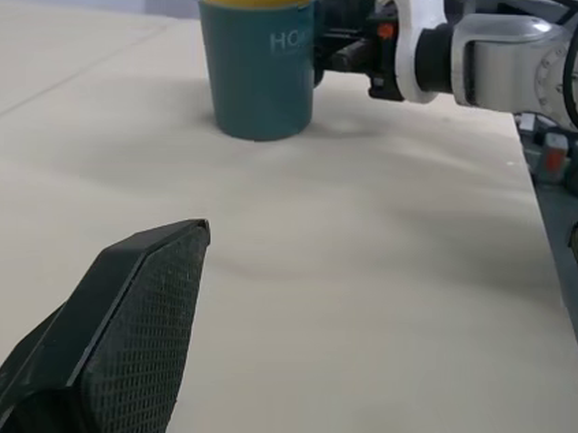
Let me know the depth of the spot at pixel (x=137, y=212). Use mm. Use a full sentence.
The spot at pixel (x=137, y=212) is at a depth of 315 millimeters.
need distance the spot at pixel (x=185, y=328) to the mug at (x=257, y=62)
Use mm. Use a full sentence.
The estimated distance from the mug at (x=257, y=62) to the spot at pixel (x=185, y=328) is 306 millimeters.
How far does the spot at pixel (x=213, y=62) lie from the point of view of this shot? Use mm. Use a full sentence.
Along the camera's viewing axis, the spot at pixel (x=213, y=62) is 383 millimeters out.
The mug at (x=257, y=62) is how far from the camera? Use mm. Use a full sentence.
As far as I can tell, the mug at (x=257, y=62) is 371 millimeters from the camera.
Which one is more in the foreground, the spot at pixel (x=294, y=85) or the spot at pixel (x=156, y=364)? Use a full sentence.
Of the spot at pixel (x=294, y=85) and the spot at pixel (x=156, y=364), the shallower in depth is the spot at pixel (x=156, y=364).
How far from the camera would you say the spot at pixel (x=22, y=365) is? Use mm. Use a full sentence.
The z-distance from the camera to the spot at pixel (x=22, y=365) is 64 millimeters.
For this image, determine the depth of the spot at pixel (x=160, y=271). Use mm. Use a full sentence.
As far as I can tell, the spot at pixel (x=160, y=271) is 81 millimeters from the camera.
Check whether the distance from the camera to the spot at pixel (x=185, y=328) is below 200 millimeters. Return a boolean.
true
